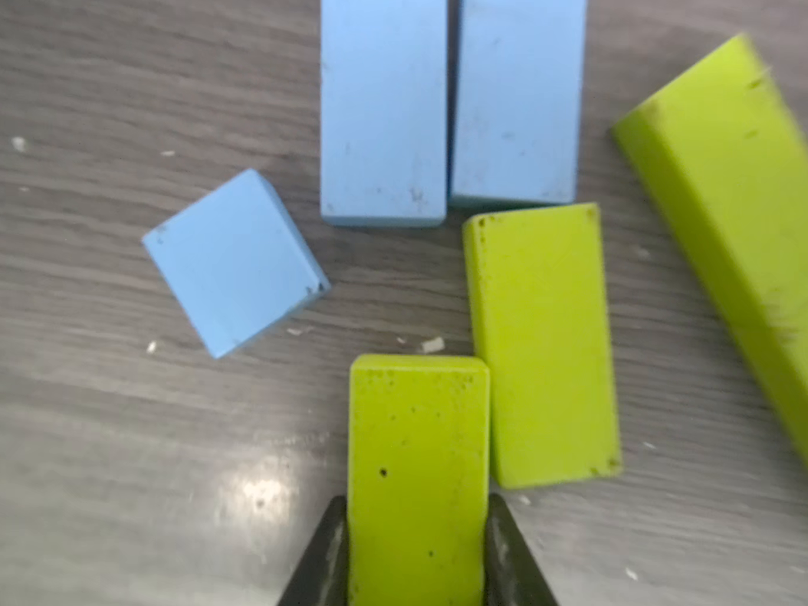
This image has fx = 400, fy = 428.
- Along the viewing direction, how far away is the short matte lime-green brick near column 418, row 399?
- Roughly 0.079 metres.
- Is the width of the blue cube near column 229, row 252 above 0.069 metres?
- No.
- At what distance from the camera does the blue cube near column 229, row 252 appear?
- Roughly 0.088 metres.
